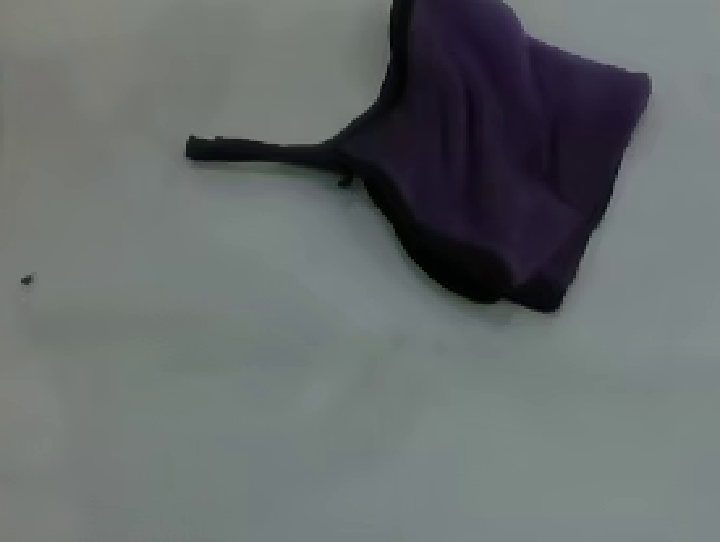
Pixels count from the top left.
lens-to-rag at x=501, y=145 distance (centimetres) = 61.5
pixel x=456, y=40 distance from lens (centimetres) = 62.9
camera depth of pixel x=637, y=435 (centimetres) = 54.6
distance camera to pixel x=242, y=247 (centimetres) = 60.5
pixel x=145, y=451 depth value (centimetres) = 55.2
Distance (pixel x=147, y=121, the rag at x=501, y=145) (centimetres) = 14.1
pixel x=147, y=121 depth (from camera) (centimetres) = 64.4
